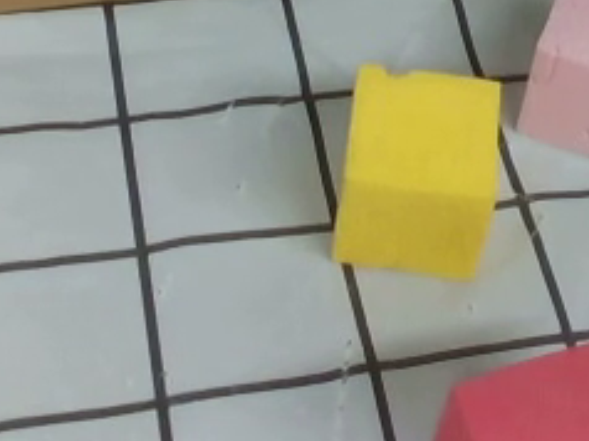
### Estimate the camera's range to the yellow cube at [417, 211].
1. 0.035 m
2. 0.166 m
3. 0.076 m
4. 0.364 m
4. 0.364 m

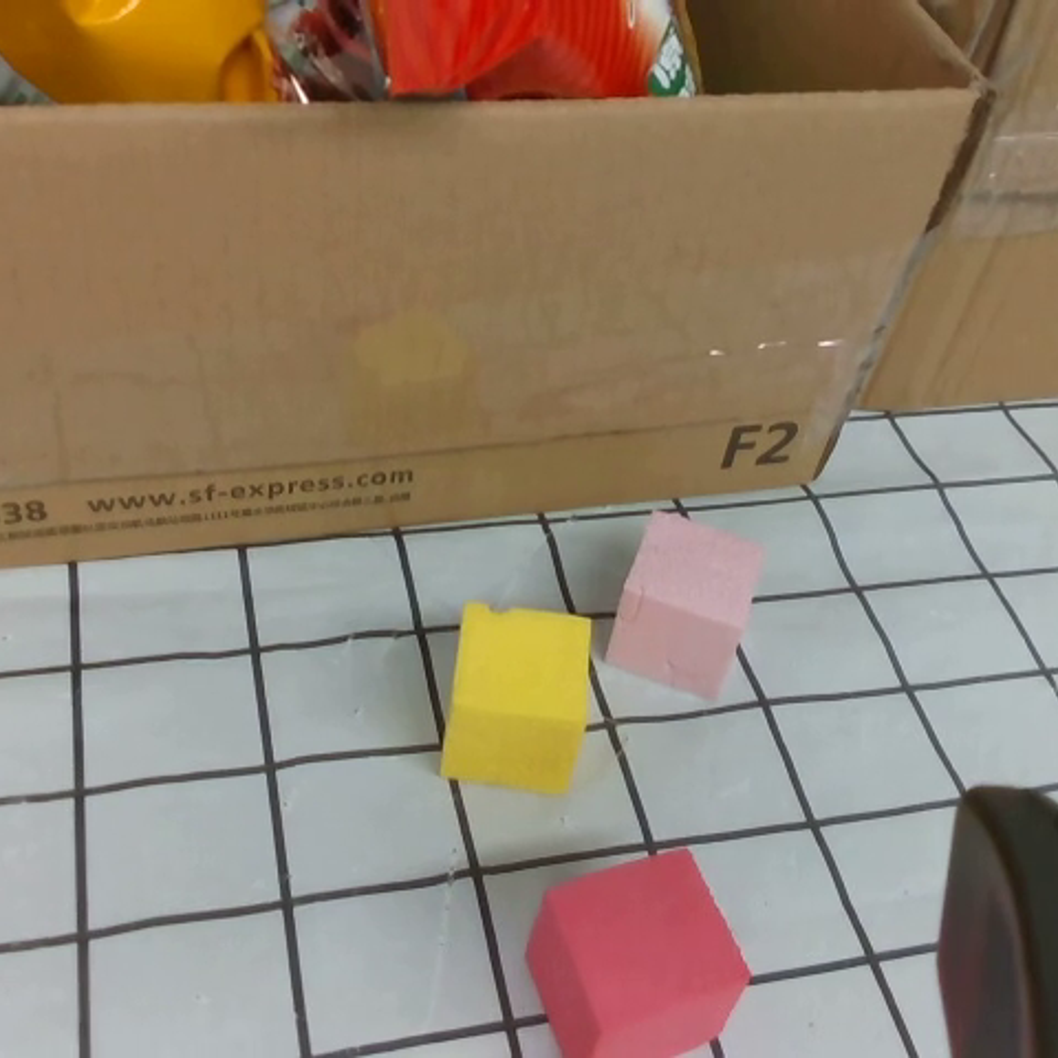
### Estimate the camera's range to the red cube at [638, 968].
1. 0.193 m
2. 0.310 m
2. 0.310 m

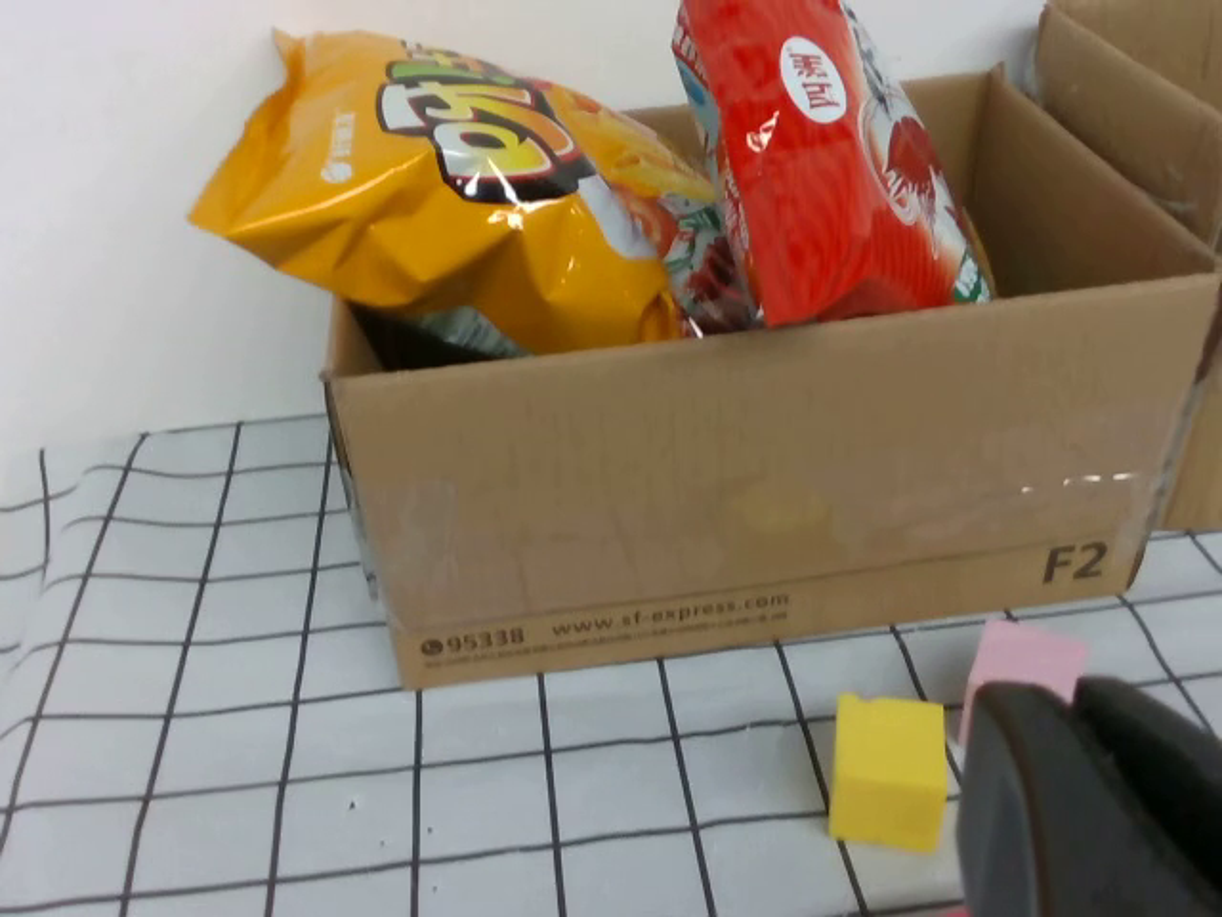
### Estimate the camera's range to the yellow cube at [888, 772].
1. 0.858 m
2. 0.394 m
2. 0.394 m

